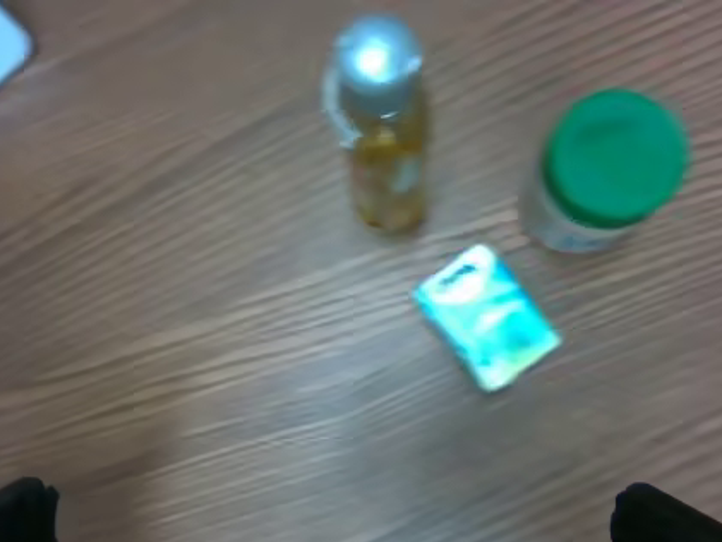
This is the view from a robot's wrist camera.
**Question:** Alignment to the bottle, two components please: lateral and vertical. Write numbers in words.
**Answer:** Right by one centimetre; up by four centimetres.

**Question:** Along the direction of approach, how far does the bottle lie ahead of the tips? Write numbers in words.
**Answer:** Sixteen centimetres.

